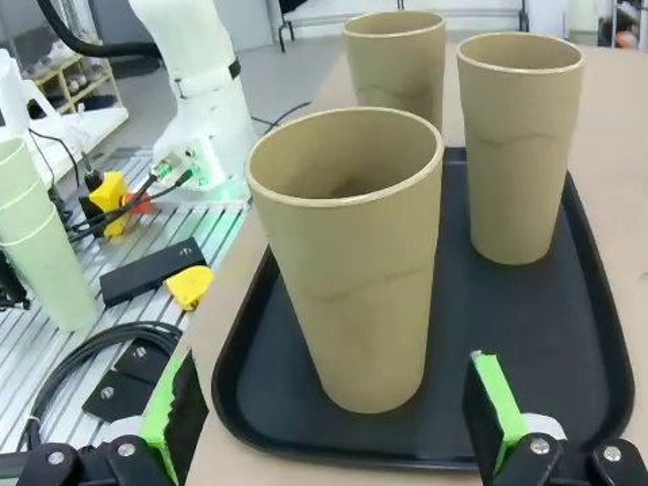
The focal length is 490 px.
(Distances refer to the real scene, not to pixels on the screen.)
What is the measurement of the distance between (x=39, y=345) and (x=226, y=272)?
36.0cm

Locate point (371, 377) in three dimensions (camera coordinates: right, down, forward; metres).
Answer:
(0.025, 0.070, 0.251)

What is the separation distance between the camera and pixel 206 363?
0.328 meters

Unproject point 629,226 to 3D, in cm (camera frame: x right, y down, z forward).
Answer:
(26.6, -1.3, 37.1)

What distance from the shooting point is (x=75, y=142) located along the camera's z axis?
92.9 cm

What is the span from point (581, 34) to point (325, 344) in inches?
158.21

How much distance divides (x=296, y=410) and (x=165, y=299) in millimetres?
376

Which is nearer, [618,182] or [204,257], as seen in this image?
[618,182]

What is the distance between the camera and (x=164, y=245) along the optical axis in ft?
2.325

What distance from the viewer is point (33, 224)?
48.6 centimetres

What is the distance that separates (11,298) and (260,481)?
43.4cm

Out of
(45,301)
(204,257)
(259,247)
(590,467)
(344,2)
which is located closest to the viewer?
(590,467)

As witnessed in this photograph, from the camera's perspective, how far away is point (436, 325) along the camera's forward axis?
0.323 meters

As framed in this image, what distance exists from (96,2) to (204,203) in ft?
14.471

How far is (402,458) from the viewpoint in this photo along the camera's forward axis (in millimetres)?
248

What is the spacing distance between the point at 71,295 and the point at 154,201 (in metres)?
0.253

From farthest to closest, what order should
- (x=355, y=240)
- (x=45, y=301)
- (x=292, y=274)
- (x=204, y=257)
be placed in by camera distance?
(x=204, y=257) → (x=45, y=301) → (x=292, y=274) → (x=355, y=240)

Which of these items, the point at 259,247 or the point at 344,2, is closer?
the point at 259,247

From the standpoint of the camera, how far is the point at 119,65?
4.247 meters

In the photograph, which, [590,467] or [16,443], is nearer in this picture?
[590,467]

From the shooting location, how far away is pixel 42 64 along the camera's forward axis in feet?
8.538

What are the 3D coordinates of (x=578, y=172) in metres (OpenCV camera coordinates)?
(0.255, -0.069, 0.444)

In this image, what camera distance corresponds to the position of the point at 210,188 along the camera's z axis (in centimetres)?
76.7
